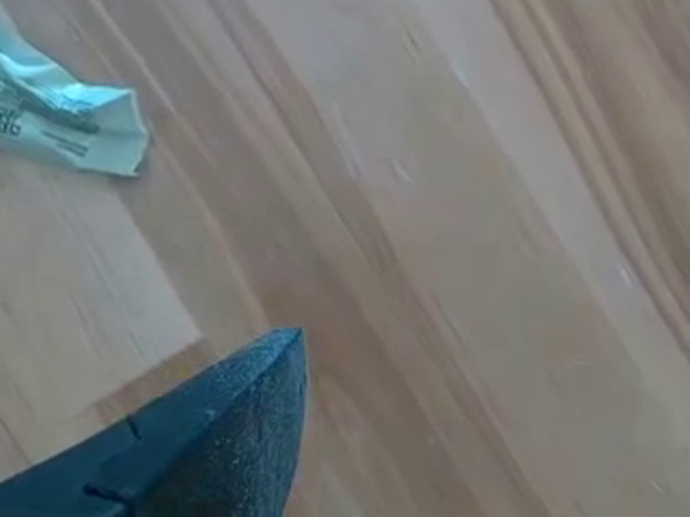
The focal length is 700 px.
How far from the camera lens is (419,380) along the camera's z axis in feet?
0.57

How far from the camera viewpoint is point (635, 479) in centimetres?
16.8

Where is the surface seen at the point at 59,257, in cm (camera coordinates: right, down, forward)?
(-6.9, 0.0, 18.4)

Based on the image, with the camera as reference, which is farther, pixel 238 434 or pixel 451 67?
pixel 451 67

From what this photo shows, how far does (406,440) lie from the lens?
17.4cm

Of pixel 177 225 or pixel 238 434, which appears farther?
pixel 177 225

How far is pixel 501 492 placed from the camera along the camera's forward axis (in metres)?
0.17

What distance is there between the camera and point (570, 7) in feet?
0.56

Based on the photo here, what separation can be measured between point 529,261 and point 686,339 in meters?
0.04

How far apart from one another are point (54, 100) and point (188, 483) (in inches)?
5.22

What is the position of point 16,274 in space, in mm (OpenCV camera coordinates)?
(-80, 4, 185)

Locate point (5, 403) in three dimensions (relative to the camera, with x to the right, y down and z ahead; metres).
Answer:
(-0.082, 0.035, 0.185)

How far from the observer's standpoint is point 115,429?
7.8cm

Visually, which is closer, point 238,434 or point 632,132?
point 238,434

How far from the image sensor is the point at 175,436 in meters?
0.07

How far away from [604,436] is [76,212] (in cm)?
14.3

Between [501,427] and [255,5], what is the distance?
123 mm

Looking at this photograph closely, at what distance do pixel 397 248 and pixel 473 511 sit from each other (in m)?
0.07

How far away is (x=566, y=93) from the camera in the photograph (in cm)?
17.1

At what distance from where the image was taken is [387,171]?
0.576 ft

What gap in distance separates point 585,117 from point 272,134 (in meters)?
0.08
